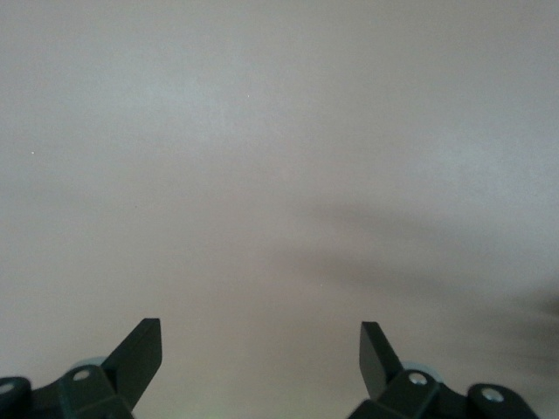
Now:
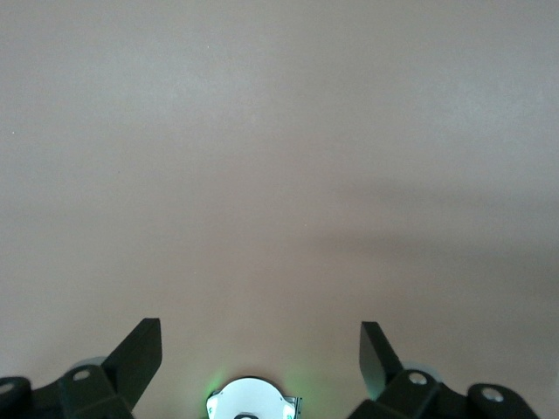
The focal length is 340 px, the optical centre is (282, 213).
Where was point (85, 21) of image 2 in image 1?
[128, 54]
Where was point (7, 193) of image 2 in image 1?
[14, 212]
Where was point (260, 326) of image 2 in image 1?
[259, 382]
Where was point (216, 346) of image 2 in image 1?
[209, 399]
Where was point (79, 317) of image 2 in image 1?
[66, 351]
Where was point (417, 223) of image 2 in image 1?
[435, 297]
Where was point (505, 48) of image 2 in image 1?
[540, 138]
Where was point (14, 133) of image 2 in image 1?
[34, 153]
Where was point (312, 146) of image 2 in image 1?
[339, 207]
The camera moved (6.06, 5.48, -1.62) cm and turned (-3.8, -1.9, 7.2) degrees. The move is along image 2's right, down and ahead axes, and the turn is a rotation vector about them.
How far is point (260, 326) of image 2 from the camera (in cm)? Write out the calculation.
Match in image 1: (259, 382)
Lens distortion: small
With the camera's turn undone = (259, 382) rotated by (3.8, 1.9, -7.2) degrees = (290, 355)
Disparity in x = 290 − 260 = 30 px
Pixels from centre = 290 − 282 = 8 px
Depth = (focal length × move right − pixels from centre × move ahead) / disparity = (340 × 6.06 − 8 × (-1.62)) / 30 = (2060.4 − (-12.96)) / 30 = 2073.36 / 30 = 69.1 cm
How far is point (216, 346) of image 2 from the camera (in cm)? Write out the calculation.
Match in image 1: (209, 399)
Lens distortion: small
With the camera's turn undone = (209, 399) rotated by (3.8, 1.9, -7.2) degrees = (244, 376)
Disparity in y = 376 − 346 = 30 px
Pixels from centre = 376 − 213 = 163 px
Depth = (focal length × move down − pixels from centre × move ahead) / disparity = (340 × 5.48 − 163 × (-1.62)) / 30 = (1863.2 − (-264.06)) / 30 = 2127.26 / 30 = 70.9 cm
